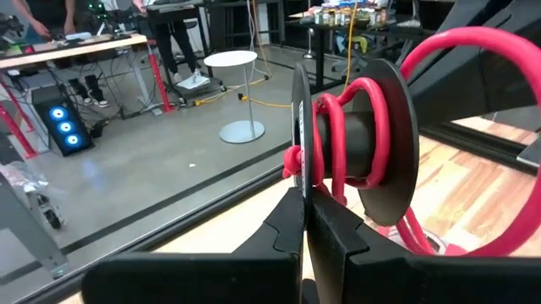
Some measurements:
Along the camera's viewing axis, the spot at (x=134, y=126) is 2.76 m out.
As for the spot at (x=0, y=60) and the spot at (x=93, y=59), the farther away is the spot at (x=93, y=59).
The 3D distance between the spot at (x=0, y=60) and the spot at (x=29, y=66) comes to 0.25 m.
